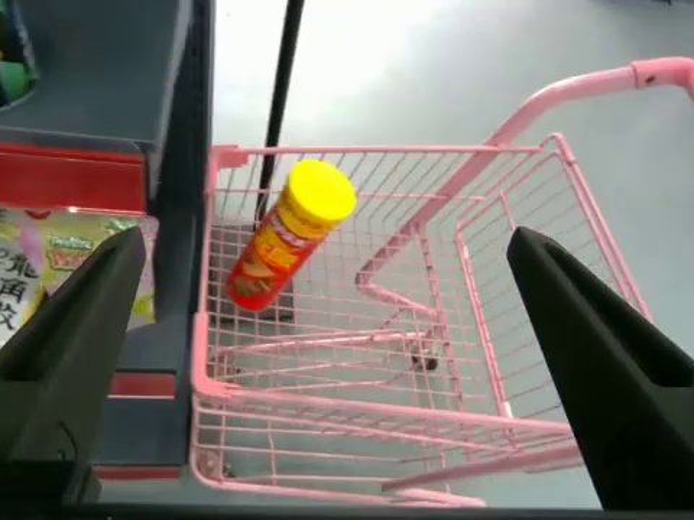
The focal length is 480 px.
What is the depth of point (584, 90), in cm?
55.8
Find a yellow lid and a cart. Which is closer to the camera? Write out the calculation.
Yellow lid: pixel (323, 192), depth ≈ 43.3 cm
Cart: pixel (373, 392), depth ≈ 116.3 cm
Depths: 43.3 < 116.3
Answer: yellow lid
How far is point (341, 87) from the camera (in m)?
1.908
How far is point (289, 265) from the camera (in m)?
0.488
